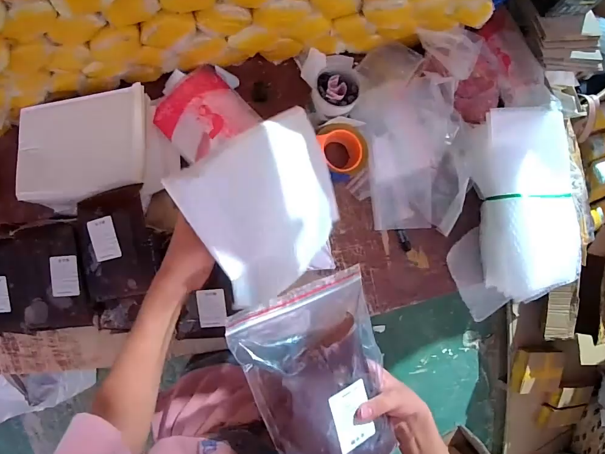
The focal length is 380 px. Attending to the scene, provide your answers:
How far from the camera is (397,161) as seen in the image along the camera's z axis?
716mm

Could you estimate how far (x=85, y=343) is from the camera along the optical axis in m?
0.66

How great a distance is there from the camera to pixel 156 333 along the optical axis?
36.1 centimetres

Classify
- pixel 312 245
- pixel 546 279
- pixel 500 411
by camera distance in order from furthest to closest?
1. pixel 500 411
2. pixel 546 279
3. pixel 312 245

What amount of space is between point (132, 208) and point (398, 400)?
1.547 feet

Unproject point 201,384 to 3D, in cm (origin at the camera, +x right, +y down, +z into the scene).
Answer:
(-14.9, 24.1, 52.2)

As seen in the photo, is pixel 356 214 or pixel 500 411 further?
pixel 500 411

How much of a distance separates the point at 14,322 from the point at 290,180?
1.834 ft

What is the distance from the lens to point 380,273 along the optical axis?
73.9 cm

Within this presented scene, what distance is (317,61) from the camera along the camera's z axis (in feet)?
2.32

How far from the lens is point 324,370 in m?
0.34

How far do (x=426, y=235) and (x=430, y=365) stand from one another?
0.97 m

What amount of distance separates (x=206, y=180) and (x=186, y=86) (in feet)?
1.24

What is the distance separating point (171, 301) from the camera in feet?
1.22

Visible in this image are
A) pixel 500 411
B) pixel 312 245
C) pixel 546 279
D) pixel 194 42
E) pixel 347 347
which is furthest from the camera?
pixel 500 411

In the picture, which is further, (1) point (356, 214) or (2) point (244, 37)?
(1) point (356, 214)

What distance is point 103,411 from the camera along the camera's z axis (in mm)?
330

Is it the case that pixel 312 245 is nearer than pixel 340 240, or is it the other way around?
pixel 312 245

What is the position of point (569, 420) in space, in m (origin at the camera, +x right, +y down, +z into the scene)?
(1.358, 0.940, 1.326)

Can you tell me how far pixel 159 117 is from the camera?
66.7 centimetres

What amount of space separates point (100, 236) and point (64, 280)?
0.11 metres

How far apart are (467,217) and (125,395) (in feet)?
2.34

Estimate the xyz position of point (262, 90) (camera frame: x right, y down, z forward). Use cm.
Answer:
(-7.4, -26.6, 69.7)
